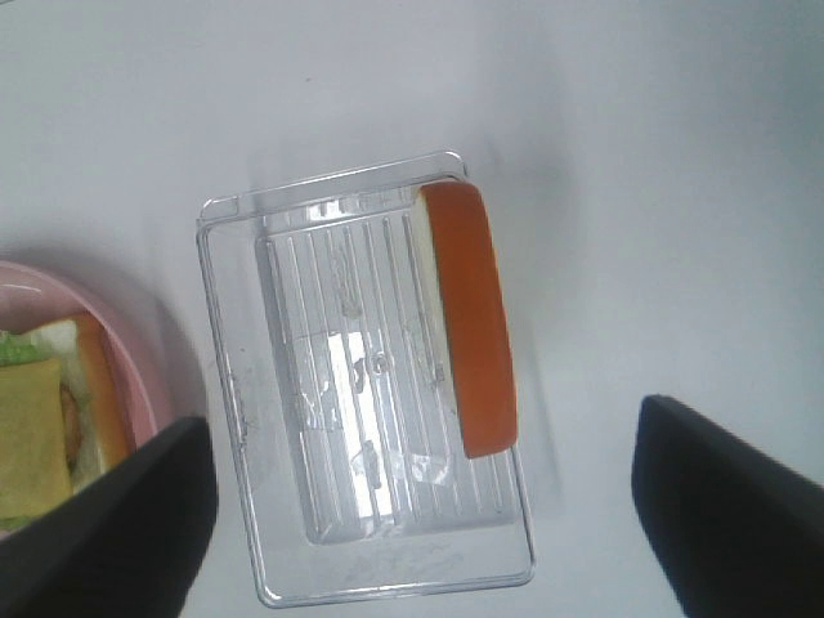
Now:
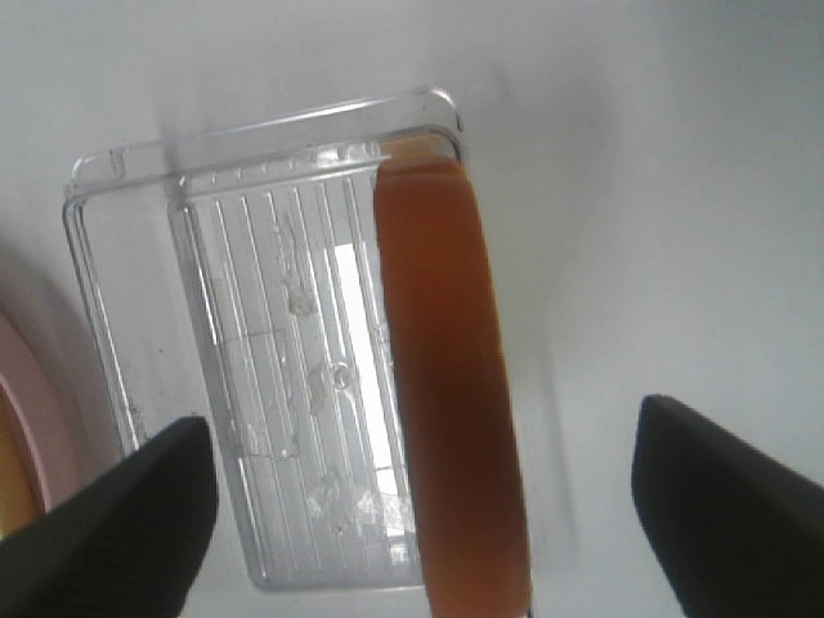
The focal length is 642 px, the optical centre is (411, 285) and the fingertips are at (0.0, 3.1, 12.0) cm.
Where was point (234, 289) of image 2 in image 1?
[301, 300]
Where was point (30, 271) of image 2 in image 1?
[144, 292]
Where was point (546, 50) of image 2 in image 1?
[524, 127]
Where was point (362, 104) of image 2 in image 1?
[397, 162]
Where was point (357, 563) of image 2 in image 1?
[391, 514]
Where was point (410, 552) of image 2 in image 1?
[433, 502]
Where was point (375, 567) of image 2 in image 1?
[405, 517]
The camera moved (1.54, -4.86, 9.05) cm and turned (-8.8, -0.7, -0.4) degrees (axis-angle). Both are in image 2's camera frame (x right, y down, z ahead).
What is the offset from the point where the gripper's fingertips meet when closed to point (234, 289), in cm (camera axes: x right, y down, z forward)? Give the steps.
Match in image 1: (301, 300)
Lens distortion: small
With the camera's turn undone = (301, 300) rotated by (8.8, 0.7, 0.4) degrees = (308, 200)
Disparity in y = 200 − 289 = -89 px
Pixels from centre = 200 − 285 = -85 px
Depth = (focal length × move down − pixels from centre × move ahead) / disparity = (642 × (-4.86) − (-85) × 9.05) / (-89) = (-3120.12 − (-769.25)) / (-89) = -2350.87 / (-89) = 26.4 cm
Right of the camera = (x − centre x) × depth / focal length = (234 − 411) × 26.4 / 642 = -7.3 cm
Down from the camera = (y − centre y) × depth / focal length = (289 − 285) × 26.4 / 642 = 0.2 cm
Offset = (right, down, depth) − fingertips = (-7.3, 0.2, 26.4) − (0.0, 3.1, 12.0) = (-7.3, -2.9, 14.4) cm
Between the fingers? no
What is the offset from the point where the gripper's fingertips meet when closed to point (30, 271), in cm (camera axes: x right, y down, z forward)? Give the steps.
Match in image 1: (144, 292)
Lens distortion: small
With the camera's turn undone = (144, 292) rotated by (8.8, 0.7, 0.4) degrees = (151, 191)
Disparity in x = 151 − 30 = 121 px
Pixels from centre = 151 − 411 = -260 px
Depth = (focal length × move right − pixels from centre × move ahead) / disparity = (642 × 1.54 − (-260) × 9.05) / 121 = (988.68 − (-2353)) / 121 = 3341.68 / 121 = 27.6 cm
Right of the camera ≈ -16.2 cm
Down from the camera ≈ -0.6 cm
Offset = (right, down, depth) − fingertips = (-16.2, -0.6, 27.6) − (0.0, 3.1, 12.0) = (-16.2, -3.7, 15.6) cm
Between the fingers? no
